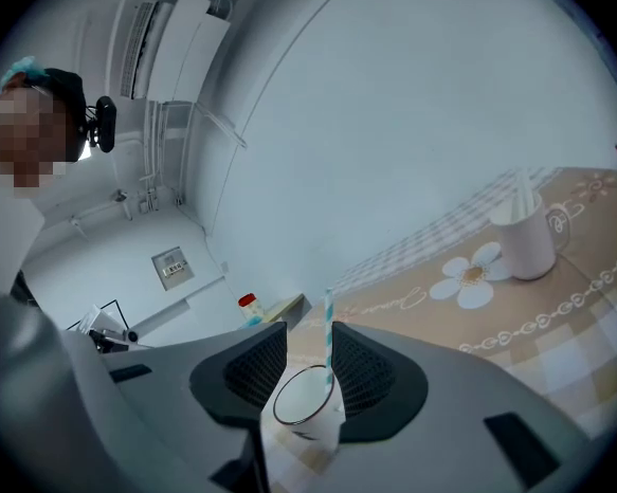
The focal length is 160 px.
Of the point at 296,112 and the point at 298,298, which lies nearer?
the point at 296,112

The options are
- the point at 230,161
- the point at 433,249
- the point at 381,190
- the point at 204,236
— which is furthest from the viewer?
the point at 204,236

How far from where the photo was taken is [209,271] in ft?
6.874

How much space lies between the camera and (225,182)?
1396mm

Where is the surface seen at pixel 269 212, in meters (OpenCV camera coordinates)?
(-0.312, -0.275, 1.240)

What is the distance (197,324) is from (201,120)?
2.468m

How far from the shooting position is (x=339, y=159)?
0.794 metres

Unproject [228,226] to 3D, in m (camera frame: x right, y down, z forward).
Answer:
(-0.904, -0.220, 1.681)

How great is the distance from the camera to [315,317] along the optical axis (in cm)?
60.2

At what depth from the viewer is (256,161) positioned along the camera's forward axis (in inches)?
43.36

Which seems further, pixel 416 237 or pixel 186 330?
pixel 186 330

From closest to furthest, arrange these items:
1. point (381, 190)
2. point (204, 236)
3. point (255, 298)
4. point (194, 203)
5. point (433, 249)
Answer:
point (433, 249) → point (381, 190) → point (255, 298) → point (194, 203) → point (204, 236)

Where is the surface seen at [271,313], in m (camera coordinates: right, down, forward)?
(-0.336, 0.611, 1.371)

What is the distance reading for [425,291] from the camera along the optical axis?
31.0cm

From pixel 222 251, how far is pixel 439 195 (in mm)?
2252

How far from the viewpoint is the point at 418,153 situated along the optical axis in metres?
0.573

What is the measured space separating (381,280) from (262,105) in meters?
1.283

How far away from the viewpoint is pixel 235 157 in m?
1.201

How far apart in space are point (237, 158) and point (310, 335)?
1.396 metres

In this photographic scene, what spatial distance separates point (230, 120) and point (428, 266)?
5.421 feet

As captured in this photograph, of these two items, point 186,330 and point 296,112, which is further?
point 186,330

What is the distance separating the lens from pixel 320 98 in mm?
694

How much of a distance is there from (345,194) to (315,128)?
416mm
